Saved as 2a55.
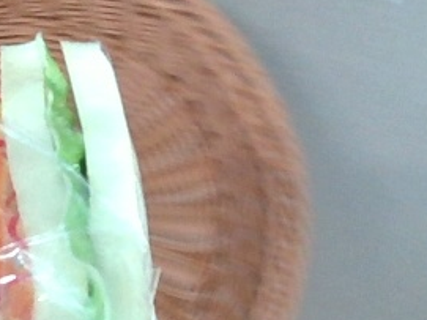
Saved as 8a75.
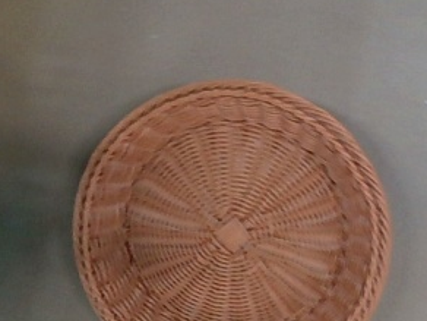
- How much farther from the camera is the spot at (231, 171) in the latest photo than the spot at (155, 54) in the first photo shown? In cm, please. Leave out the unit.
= 22.8
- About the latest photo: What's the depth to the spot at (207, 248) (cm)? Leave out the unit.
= 56.3
